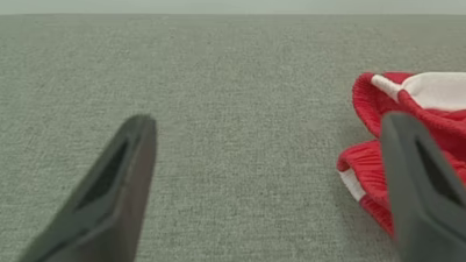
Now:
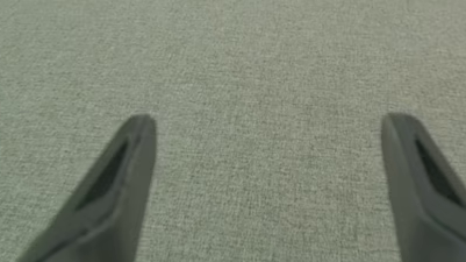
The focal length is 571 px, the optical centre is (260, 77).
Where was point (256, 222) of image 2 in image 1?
out of view
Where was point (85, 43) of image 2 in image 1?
out of view
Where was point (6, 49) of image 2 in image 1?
out of view
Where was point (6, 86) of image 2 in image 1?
out of view
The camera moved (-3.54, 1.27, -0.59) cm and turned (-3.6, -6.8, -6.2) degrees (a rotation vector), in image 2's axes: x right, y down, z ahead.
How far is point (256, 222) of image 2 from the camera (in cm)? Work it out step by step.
Match in image 1: out of view, so can't triangulate
Depth by eye ≈ 22.1 cm
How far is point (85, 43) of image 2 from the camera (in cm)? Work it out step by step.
Match in image 1: out of view, so can't triangulate
Depth by eye ≈ 32.4 cm
